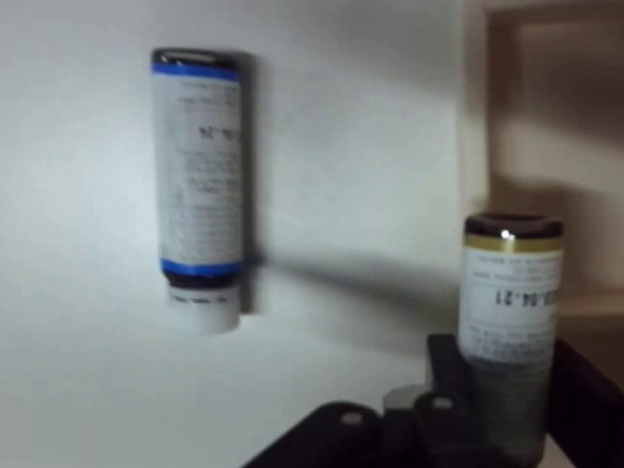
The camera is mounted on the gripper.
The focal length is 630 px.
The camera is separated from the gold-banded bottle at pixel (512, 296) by 0.143 m.
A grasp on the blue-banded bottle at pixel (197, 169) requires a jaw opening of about 0.024 m.
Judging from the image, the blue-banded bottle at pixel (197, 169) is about 0.080 m long.
